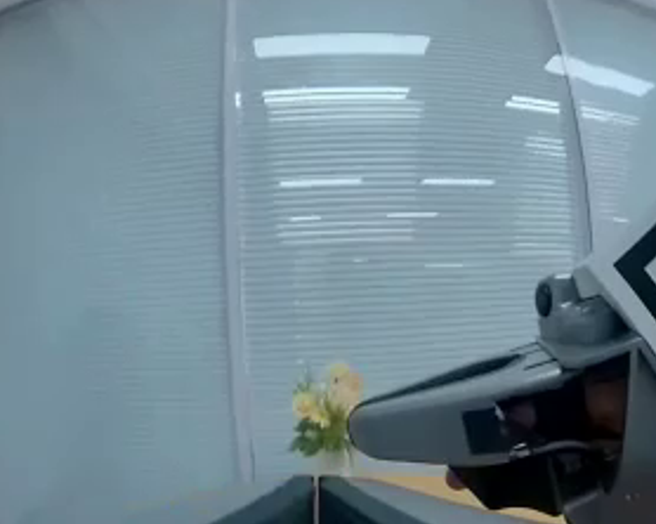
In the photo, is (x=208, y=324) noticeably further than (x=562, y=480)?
Yes

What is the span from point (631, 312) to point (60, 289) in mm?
1207

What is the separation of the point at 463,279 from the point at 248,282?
59.1 cm

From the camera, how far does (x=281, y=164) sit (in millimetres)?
967

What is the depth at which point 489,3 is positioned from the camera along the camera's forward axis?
104.9cm

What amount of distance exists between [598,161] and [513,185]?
1.161 feet

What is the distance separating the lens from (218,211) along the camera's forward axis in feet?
3.101

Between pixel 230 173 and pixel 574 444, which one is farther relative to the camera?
pixel 230 173

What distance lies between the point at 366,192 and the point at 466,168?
302 mm

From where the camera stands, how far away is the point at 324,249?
95.3 cm

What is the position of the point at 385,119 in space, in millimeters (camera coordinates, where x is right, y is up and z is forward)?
(165, 410, 993)

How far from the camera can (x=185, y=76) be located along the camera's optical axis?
976 mm

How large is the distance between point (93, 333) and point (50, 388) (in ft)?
0.806

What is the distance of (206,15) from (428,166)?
2.742ft

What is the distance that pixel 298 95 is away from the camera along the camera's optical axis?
98.7 centimetres

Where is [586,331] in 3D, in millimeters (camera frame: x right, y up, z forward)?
(107, -26, 128)

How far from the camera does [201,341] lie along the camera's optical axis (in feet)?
2.989

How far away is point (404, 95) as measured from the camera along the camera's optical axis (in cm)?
100.2

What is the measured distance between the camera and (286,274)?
37.06 inches

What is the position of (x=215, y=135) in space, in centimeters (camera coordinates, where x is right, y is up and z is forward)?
(-31.2, 36.1, 96.3)

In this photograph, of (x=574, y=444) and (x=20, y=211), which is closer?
(x=574, y=444)
